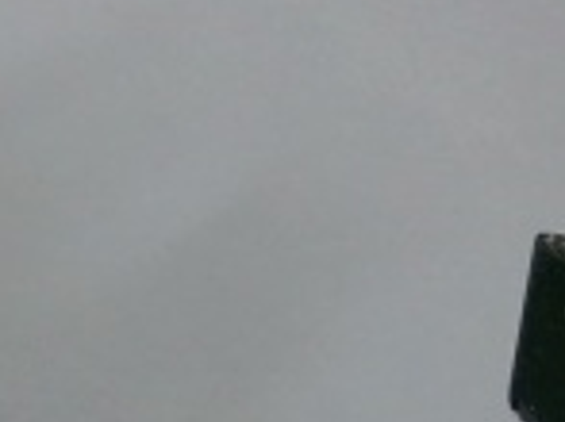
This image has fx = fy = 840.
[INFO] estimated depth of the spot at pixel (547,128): 260 mm
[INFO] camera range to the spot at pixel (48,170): 229 mm
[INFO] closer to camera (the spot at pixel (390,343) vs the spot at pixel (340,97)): The spot at pixel (390,343)
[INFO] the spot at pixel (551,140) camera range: 259 mm
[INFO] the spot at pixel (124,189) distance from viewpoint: 230 mm
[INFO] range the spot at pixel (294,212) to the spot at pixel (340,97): 42 mm
